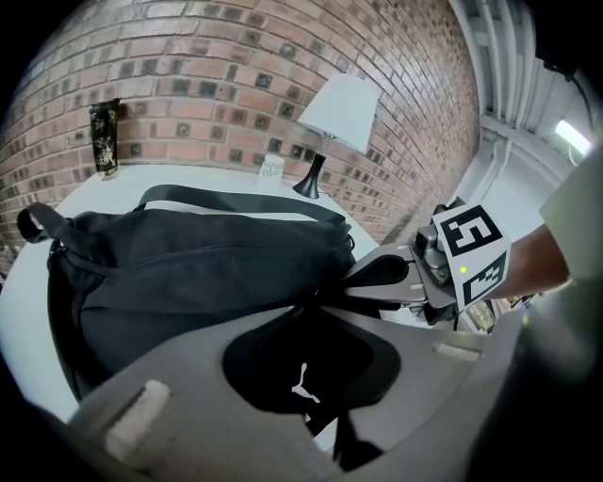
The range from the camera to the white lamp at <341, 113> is 270 mm.
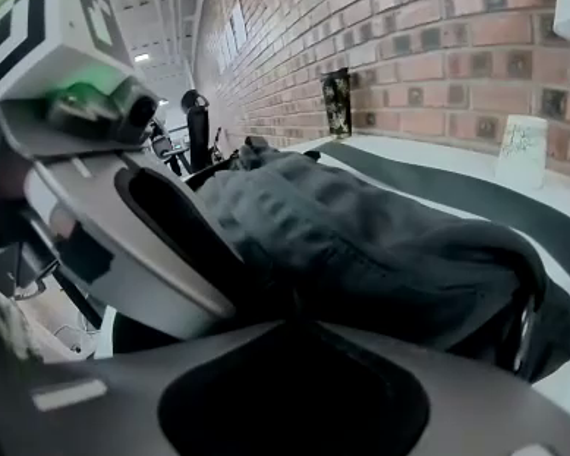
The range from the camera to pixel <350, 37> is 486 mm.
